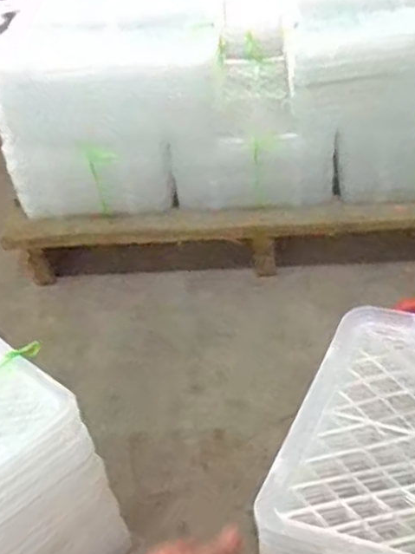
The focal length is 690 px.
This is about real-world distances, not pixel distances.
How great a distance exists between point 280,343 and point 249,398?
0.130 meters

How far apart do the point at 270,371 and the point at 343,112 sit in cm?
45.8

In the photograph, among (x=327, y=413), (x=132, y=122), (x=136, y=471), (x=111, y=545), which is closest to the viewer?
(x=327, y=413)

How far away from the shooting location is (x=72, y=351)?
1317mm

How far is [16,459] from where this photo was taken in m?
0.738

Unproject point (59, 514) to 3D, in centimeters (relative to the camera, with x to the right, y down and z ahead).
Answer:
(-18.3, 29.3, 82.9)

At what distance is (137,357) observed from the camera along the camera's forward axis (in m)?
1.288

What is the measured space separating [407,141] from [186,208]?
0.416m

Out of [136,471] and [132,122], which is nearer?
[136,471]

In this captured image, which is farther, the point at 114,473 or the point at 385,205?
the point at 385,205

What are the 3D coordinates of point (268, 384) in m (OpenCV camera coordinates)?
(0.103, 0.182, 1.159)

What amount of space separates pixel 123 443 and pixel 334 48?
73.0 centimetres

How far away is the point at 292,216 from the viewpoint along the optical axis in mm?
1325

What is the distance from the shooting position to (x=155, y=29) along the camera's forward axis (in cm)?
133.5

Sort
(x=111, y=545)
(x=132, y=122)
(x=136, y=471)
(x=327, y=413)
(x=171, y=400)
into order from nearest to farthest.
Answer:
1. (x=327, y=413)
2. (x=111, y=545)
3. (x=136, y=471)
4. (x=171, y=400)
5. (x=132, y=122)

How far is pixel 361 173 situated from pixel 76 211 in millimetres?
543

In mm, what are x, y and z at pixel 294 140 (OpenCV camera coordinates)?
(152, -232, 1249)

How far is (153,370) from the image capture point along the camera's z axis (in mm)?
1246

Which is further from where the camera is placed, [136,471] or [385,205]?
[385,205]

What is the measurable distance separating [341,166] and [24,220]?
618 mm

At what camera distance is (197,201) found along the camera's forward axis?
1.351m

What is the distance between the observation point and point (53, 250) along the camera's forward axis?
4.649 ft

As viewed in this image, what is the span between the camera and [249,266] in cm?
139.7
